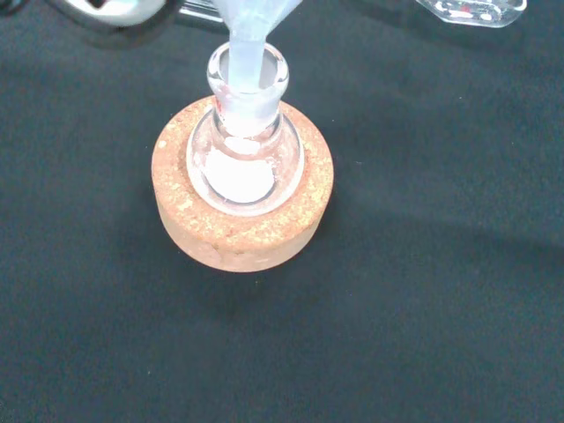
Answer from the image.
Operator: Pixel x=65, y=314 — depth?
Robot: It's roughly 22.4 centimeters from the lens.
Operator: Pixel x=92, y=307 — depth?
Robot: It's roughly 22.7 centimeters from the lens.
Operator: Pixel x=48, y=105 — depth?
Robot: It's roughly 26.6 centimeters from the lens.
